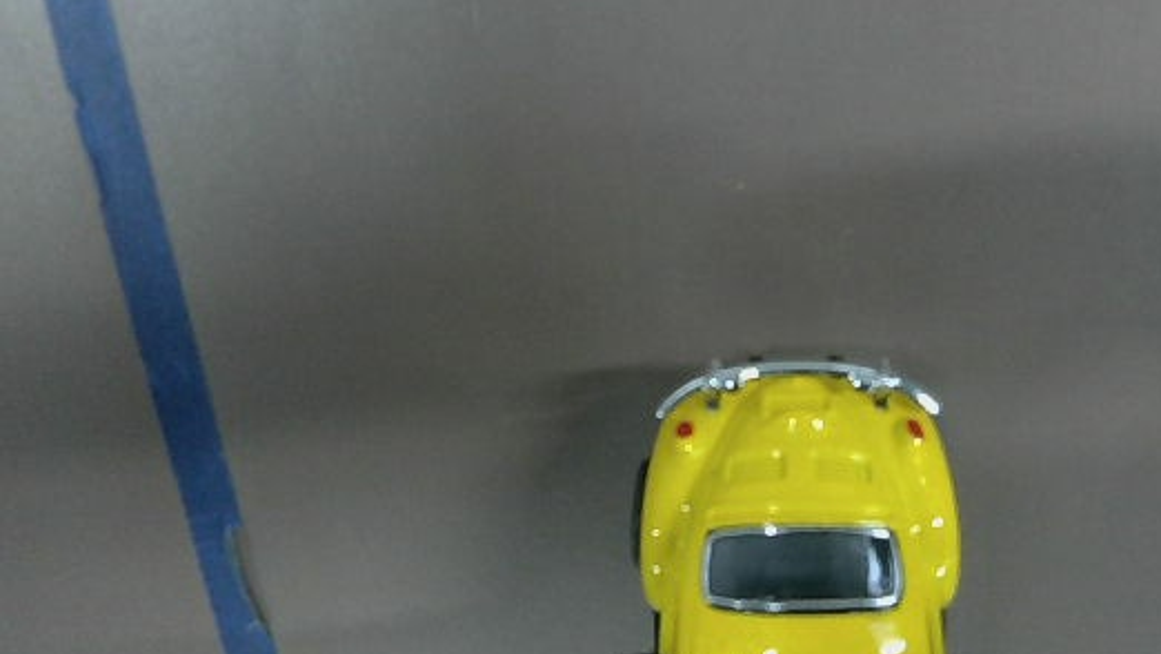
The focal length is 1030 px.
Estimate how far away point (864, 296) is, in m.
0.175
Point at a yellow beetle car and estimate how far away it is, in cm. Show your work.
Pixel: (797, 521)
Endpoints: (657, 621), (941, 621)
Apparent size = 941 - 657 = 284 px
Actual size ≈ 4.0 cm
Distance = focal length × actual size / apparent size = 1030 × 4.0 / 284 = 14.5 cm
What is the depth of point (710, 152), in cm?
16.8
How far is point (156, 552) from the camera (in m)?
0.190
